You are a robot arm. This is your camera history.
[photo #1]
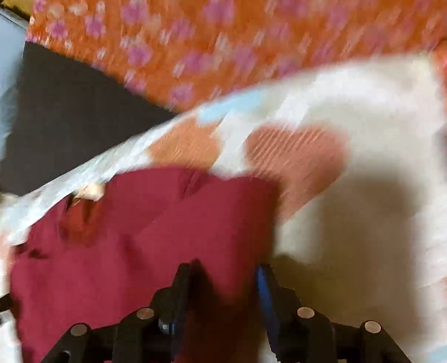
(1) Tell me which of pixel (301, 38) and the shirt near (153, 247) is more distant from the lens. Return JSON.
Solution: {"estimate": "pixel (301, 38)"}
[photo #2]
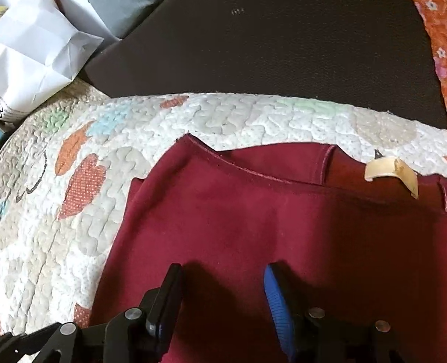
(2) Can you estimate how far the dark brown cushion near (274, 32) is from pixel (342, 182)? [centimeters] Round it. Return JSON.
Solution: {"estimate_cm": 18}
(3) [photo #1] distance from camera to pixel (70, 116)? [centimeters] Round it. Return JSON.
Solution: {"estimate_cm": 30}
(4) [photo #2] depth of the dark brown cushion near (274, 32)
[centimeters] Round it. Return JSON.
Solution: {"estimate_cm": 21}
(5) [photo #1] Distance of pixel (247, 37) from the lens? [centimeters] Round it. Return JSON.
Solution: {"estimate_cm": 23}
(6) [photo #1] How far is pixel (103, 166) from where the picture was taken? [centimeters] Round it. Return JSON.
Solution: {"estimate_cm": 29}
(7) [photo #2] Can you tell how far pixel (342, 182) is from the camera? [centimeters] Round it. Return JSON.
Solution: {"estimate_cm": 14}
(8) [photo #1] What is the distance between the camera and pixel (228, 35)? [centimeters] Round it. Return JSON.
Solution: {"estimate_cm": 23}
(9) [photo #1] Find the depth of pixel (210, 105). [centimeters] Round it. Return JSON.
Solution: {"estimate_cm": 29}
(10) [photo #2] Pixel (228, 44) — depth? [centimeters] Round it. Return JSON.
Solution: {"estimate_cm": 25}
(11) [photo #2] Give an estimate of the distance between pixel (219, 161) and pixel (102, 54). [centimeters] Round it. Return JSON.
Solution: {"estimate_cm": 43}
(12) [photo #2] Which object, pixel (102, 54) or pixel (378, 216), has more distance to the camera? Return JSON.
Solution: {"estimate": "pixel (102, 54)"}
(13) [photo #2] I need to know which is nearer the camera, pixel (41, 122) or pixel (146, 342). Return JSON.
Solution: {"estimate": "pixel (146, 342)"}
